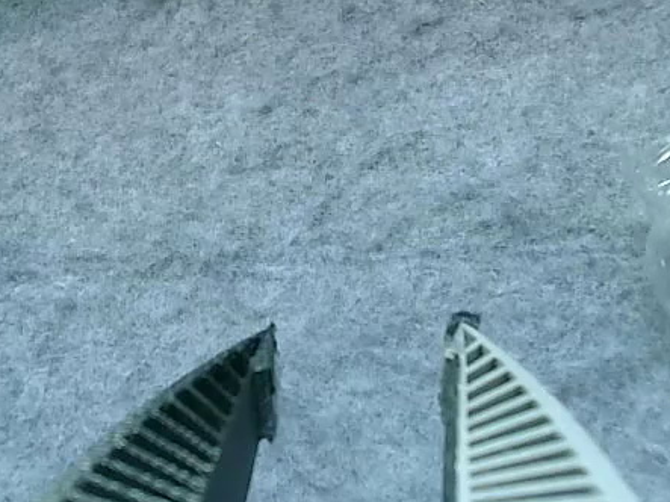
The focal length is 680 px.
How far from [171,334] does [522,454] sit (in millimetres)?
123

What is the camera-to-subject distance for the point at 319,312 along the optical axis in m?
0.19

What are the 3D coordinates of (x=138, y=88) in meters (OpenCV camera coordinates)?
(-0.068, -0.056, 0.232)

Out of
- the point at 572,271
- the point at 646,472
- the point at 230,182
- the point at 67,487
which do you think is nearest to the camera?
the point at 67,487

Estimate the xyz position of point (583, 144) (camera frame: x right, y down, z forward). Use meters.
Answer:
(0.070, -0.030, 0.200)

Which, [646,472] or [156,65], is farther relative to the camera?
[156,65]

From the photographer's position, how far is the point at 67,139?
0.747ft

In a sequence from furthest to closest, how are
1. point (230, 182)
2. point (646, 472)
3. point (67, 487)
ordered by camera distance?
point (230, 182), point (646, 472), point (67, 487)

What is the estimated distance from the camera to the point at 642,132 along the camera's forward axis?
19.9 centimetres

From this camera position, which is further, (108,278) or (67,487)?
(108,278)

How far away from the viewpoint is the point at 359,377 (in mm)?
182

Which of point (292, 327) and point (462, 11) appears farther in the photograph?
point (462, 11)

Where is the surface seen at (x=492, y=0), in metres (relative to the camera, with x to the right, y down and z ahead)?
(0.051, -0.081, 0.225)

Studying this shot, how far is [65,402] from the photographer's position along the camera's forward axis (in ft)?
0.62

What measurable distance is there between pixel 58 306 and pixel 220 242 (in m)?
0.05

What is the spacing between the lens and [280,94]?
0.729 ft

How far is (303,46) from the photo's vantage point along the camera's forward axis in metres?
0.23

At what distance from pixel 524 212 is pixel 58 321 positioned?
139mm

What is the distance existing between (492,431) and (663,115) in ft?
0.45

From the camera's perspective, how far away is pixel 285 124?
0.22 meters

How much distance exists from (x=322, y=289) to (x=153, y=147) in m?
0.08

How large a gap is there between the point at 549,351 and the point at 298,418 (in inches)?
2.63

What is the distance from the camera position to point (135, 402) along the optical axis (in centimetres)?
18.8
